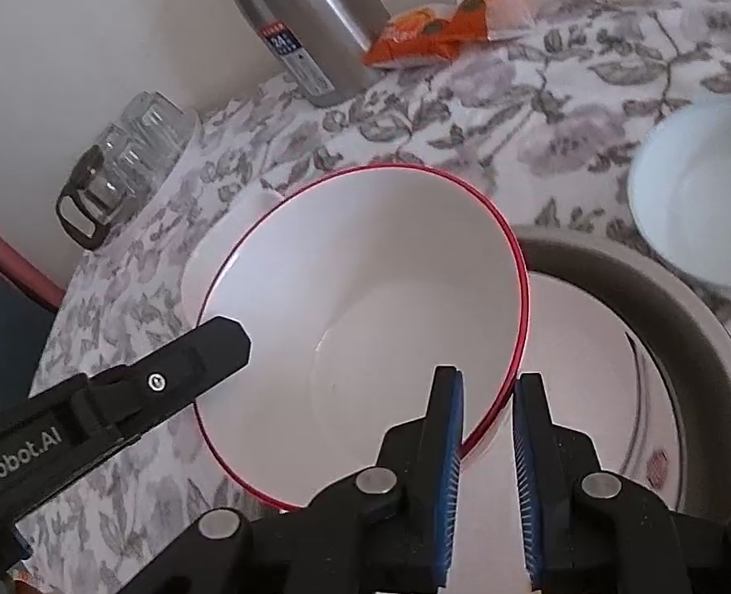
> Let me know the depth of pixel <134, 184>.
Estimated at 67.8 centimetres.
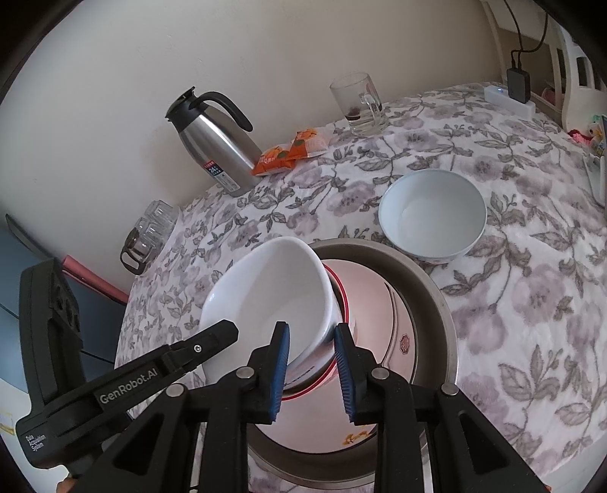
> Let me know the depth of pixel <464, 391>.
Estimated at 15.5 centimetres.
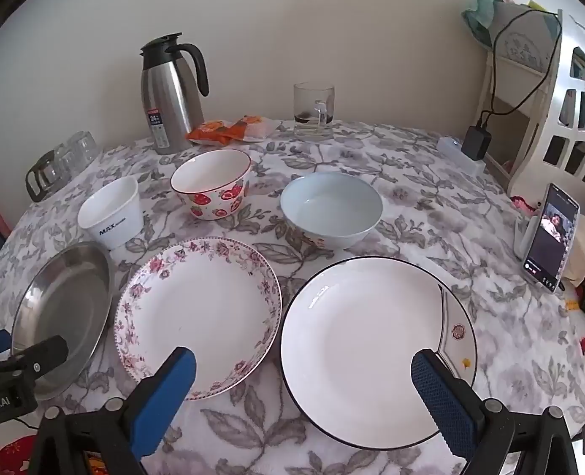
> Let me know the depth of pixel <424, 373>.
Estimated at 8.0 centimetres.
